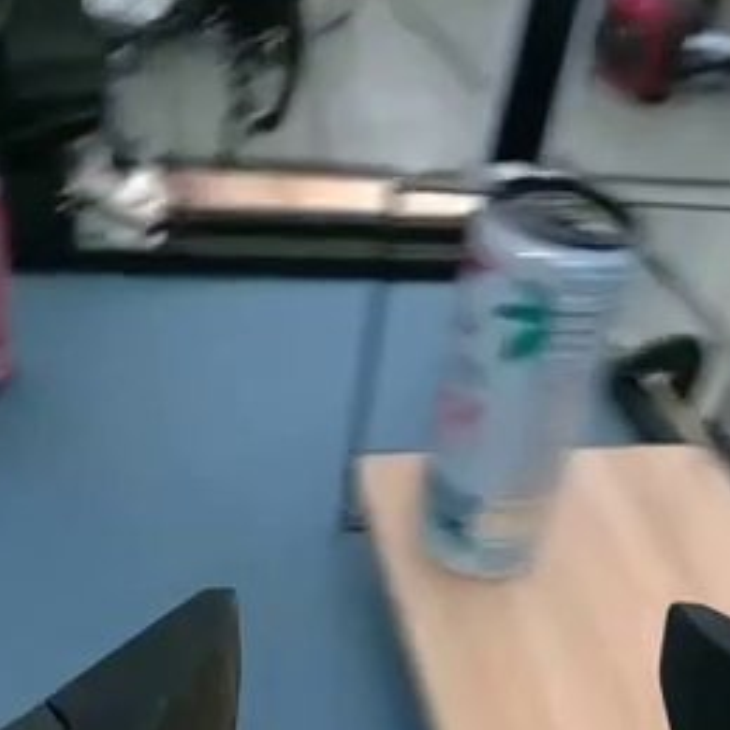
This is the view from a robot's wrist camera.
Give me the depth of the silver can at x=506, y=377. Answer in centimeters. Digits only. 33.2
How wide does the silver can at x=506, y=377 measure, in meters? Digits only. 0.058
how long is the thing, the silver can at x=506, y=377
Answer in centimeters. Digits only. 16.3
